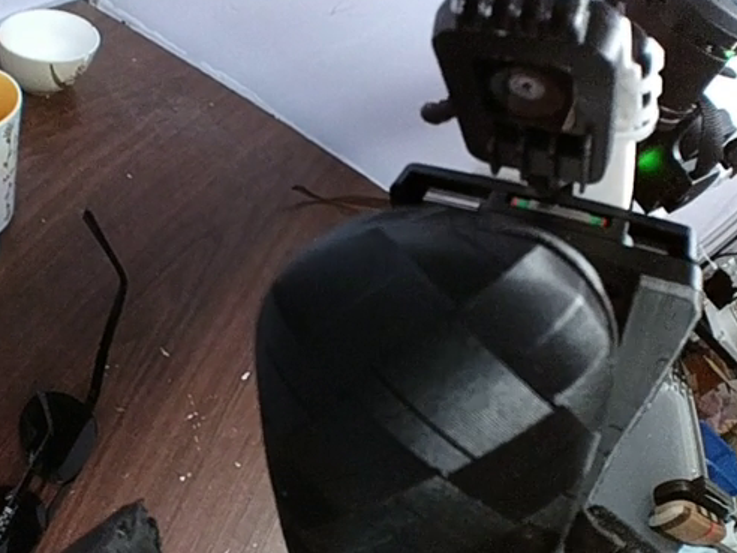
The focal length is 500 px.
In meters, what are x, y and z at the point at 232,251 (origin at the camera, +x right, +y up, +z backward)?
(-0.130, 0.025, -0.473)

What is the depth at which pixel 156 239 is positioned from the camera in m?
0.43

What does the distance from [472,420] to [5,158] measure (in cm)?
36.6

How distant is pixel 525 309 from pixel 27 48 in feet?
1.92

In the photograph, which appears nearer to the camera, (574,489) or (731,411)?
(574,489)

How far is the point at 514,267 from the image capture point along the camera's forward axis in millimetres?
65

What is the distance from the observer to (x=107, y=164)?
449mm

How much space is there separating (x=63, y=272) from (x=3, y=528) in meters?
0.21

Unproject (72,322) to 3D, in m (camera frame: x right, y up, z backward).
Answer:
(-0.225, -0.035, -0.339)

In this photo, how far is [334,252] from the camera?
7.3 centimetres

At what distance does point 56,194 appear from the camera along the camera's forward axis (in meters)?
0.40

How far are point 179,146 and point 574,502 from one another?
1.769ft

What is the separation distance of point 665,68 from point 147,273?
1.300ft

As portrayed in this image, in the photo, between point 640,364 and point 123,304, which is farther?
point 123,304

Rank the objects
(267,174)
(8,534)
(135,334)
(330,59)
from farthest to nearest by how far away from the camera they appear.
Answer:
1. (330,59)
2. (267,174)
3. (135,334)
4. (8,534)

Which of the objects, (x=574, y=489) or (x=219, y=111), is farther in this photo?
(x=219, y=111)

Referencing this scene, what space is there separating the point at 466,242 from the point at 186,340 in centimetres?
36.2

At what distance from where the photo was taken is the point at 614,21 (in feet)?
0.23

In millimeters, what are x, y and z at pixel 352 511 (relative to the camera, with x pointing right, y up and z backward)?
(-3, -42, -83)

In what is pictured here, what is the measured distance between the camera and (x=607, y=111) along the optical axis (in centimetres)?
8.4

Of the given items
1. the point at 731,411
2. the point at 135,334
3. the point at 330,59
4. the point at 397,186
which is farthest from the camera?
the point at 731,411

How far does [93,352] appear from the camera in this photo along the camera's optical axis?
335mm

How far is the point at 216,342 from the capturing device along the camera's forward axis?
401mm
